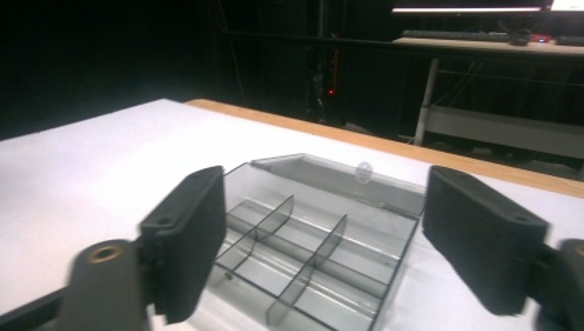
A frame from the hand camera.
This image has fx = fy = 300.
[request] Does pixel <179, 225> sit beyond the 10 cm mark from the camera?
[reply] no
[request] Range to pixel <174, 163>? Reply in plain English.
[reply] Approximately 42 cm.
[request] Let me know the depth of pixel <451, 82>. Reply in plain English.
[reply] Around 176 cm.
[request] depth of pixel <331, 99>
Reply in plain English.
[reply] 206 cm or so.
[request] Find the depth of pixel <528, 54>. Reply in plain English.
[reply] 95 cm from the camera.
